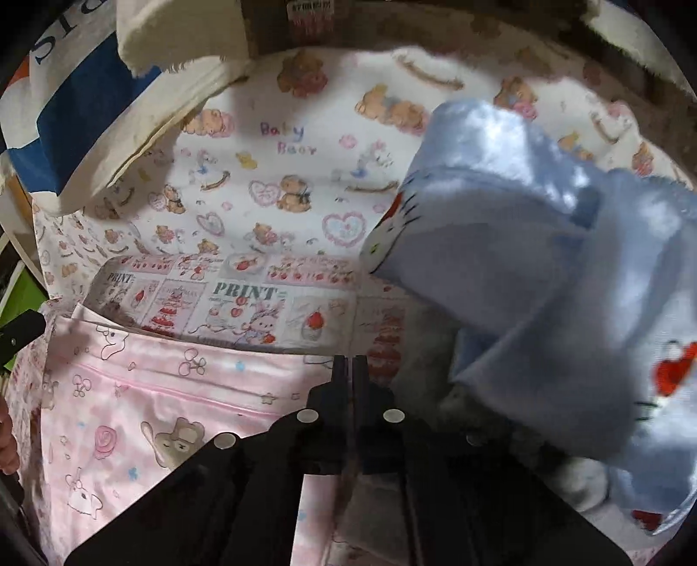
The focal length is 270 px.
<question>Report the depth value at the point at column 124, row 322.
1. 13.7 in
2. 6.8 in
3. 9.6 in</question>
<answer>2</answer>
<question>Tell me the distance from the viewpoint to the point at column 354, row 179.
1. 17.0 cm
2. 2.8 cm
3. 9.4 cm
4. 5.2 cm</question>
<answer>1</answer>
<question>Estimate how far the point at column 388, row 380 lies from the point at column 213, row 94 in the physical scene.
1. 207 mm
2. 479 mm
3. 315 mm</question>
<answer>1</answer>
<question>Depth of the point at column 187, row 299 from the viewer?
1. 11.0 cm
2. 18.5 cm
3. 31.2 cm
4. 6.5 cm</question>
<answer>2</answer>
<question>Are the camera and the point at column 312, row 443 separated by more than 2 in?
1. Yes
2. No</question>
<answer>1</answer>
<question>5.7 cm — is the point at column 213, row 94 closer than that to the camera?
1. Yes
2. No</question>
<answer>2</answer>
